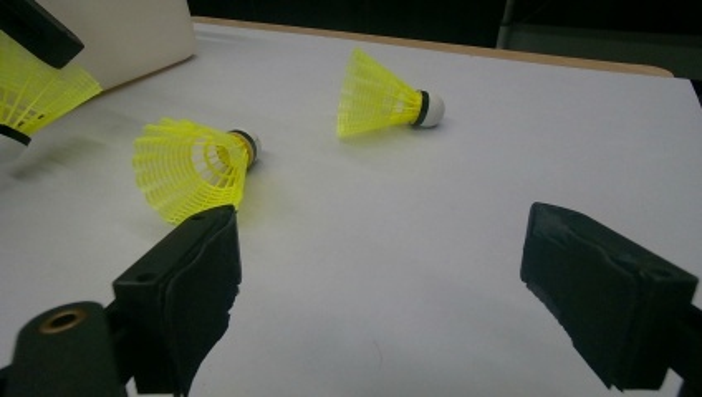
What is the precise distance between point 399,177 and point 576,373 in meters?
0.140

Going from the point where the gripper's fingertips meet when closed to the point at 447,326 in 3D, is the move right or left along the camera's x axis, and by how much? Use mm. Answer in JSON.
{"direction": "right", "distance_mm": 32}

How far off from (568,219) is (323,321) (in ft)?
0.353

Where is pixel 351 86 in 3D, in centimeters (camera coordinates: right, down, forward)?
(0.1, -7.9, 25.6)

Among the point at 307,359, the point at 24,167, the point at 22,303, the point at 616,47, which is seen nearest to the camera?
the point at 307,359

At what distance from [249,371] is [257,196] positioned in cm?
11.2

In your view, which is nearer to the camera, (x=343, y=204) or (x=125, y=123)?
(x=343, y=204)

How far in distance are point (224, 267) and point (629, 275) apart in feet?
0.266

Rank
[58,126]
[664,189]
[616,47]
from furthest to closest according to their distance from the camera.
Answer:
[616,47] > [58,126] > [664,189]

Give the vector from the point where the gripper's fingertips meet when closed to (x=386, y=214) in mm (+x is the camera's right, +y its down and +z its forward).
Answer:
(12, 3, 97)

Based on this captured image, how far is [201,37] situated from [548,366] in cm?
56.3

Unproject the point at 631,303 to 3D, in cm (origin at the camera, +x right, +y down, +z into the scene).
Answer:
(5.1, 1.9, 6.4)

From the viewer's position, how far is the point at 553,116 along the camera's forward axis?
296 millimetres

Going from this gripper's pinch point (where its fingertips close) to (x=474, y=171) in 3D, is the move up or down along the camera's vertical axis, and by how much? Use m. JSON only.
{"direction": "up", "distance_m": 0.025}

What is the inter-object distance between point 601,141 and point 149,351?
0.306 meters

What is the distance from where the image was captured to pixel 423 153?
0.847 ft

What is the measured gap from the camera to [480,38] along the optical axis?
1553 millimetres

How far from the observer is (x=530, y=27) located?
141.8cm

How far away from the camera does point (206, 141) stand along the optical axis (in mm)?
218

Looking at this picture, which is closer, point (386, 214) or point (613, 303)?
point (613, 303)

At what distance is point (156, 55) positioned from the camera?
0.396 meters

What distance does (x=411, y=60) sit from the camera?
411 mm

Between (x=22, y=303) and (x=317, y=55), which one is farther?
(x=317, y=55)

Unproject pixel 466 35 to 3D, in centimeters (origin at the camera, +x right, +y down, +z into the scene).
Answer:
(50.5, -71.3, 156.7)

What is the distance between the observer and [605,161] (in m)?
0.243

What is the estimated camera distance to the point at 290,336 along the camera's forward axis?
15.1cm

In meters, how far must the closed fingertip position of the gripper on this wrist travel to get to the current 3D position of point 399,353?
0.065
